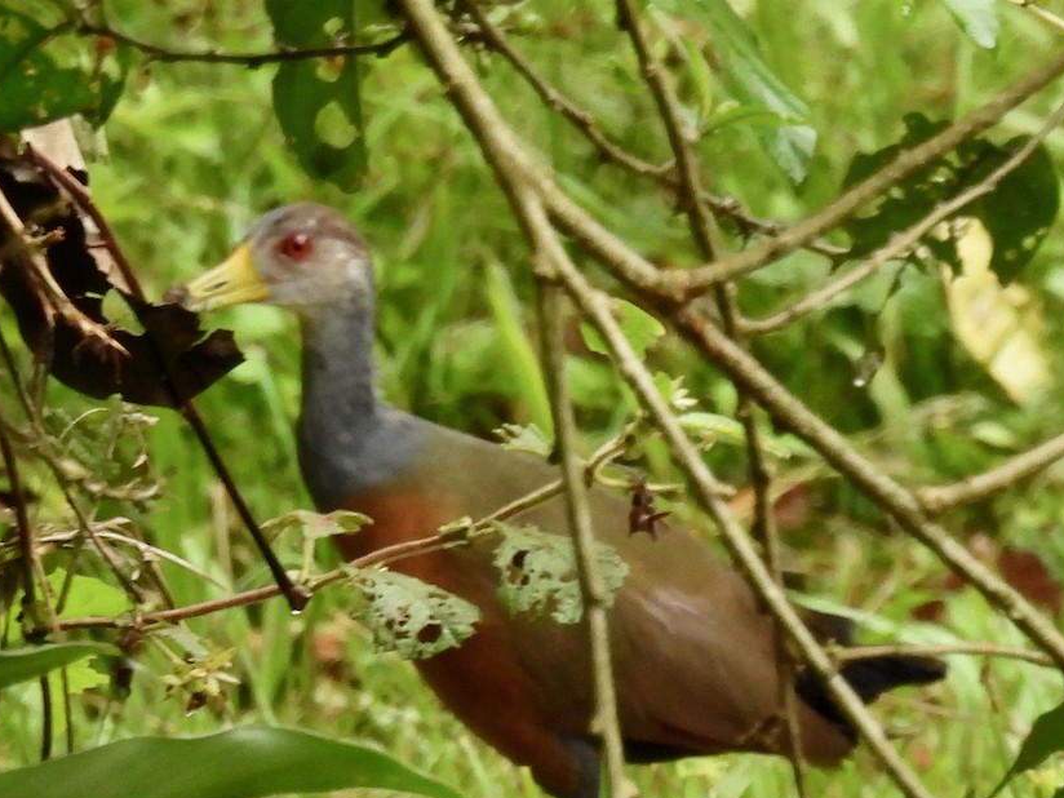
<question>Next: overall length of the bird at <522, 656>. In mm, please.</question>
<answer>437 millimeters</answer>
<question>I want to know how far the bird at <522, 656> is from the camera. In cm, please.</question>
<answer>167.5 centimeters</answer>
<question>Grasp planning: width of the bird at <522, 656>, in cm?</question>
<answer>13.9 centimeters</answer>
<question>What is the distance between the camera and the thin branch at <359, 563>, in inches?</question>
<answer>45.0 inches</answer>
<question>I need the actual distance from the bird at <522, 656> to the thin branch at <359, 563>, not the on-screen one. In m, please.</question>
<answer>0.539 meters</answer>
